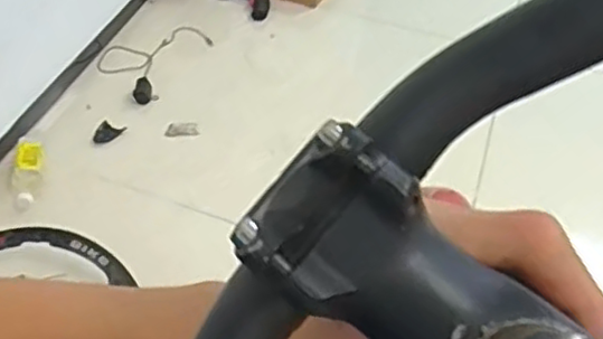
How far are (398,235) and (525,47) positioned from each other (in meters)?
0.058

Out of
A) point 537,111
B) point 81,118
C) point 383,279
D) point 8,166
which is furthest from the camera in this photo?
point 537,111

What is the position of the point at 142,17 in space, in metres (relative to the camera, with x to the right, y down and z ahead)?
(-0.435, -0.420, 1.955)

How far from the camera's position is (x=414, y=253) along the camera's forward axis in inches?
7.05

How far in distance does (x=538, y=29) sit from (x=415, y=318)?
78 millimetres

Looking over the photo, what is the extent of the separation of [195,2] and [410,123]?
6.091 feet

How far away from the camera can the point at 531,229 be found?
0.210 metres

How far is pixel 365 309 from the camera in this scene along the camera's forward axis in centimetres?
17.9

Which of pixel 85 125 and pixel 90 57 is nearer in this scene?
pixel 85 125

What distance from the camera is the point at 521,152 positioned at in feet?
7.674

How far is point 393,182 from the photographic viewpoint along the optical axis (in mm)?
178

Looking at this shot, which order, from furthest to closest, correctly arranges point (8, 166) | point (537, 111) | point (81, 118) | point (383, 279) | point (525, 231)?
point (537, 111), point (81, 118), point (8, 166), point (525, 231), point (383, 279)

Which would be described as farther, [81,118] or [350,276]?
[81,118]

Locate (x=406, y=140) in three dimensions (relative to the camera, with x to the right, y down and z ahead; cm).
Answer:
(2.6, -0.8, 19.5)

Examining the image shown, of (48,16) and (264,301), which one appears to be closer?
(264,301)

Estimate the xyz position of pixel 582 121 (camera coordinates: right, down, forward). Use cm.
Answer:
(79.9, -14.6, 229.6)

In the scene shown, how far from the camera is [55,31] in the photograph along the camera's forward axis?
1624mm

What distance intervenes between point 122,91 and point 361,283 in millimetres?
1555

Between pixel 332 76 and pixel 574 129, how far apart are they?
97.4 cm

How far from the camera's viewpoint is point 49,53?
1.662 metres

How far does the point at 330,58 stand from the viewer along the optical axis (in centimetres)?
166.3

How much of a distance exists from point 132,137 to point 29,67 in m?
0.347

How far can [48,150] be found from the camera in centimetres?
155.2
